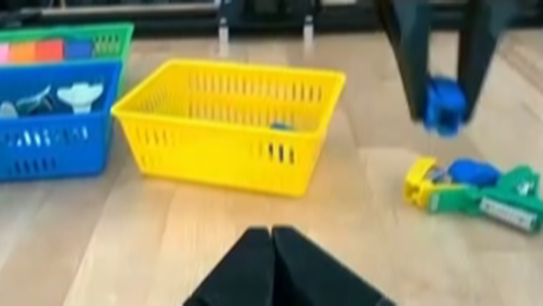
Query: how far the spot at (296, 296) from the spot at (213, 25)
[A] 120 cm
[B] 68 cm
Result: B
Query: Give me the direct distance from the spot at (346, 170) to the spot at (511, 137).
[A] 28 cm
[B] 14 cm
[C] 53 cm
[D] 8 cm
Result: B
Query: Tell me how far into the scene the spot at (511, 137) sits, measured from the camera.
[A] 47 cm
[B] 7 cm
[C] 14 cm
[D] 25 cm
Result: A
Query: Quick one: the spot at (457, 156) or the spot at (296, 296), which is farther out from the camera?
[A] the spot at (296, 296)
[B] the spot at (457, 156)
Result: B
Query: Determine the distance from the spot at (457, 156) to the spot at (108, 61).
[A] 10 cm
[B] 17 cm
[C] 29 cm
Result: C
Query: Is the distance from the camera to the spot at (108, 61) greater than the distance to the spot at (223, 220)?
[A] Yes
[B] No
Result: A
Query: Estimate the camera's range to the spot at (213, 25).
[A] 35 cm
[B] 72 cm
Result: B
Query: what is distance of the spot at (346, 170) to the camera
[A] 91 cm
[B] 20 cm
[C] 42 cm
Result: C
